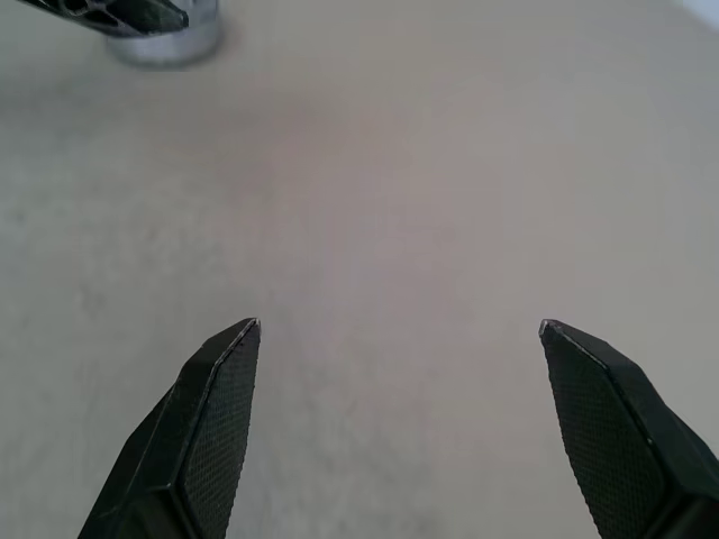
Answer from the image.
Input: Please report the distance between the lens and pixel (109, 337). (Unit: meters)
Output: Approx. 0.201 m.
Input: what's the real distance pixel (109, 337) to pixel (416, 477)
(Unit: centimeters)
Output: Approx. 14.8 cm.
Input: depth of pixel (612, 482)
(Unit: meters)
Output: Approx. 0.074 m.
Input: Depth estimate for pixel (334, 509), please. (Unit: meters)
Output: Approx. 0.167 m.
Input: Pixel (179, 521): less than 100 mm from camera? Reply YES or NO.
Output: YES.
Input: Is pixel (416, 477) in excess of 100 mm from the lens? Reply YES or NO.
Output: YES.
